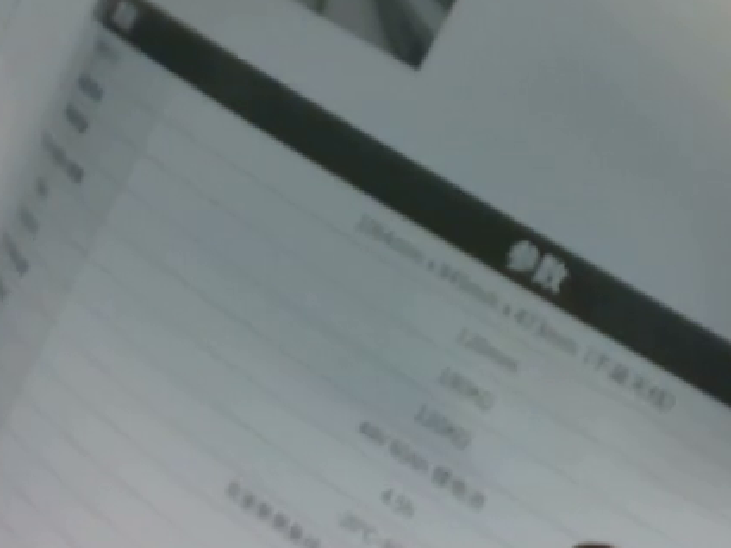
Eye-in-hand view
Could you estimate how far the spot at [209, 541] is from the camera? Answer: 18.7 cm.
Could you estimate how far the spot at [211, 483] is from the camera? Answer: 18.8 cm.
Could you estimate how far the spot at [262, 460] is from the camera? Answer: 18.5 cm.
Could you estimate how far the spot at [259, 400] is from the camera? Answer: 18.7 cm.
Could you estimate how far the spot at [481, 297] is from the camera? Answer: 17.6 cm.
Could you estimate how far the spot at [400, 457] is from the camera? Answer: 17.7 cm.
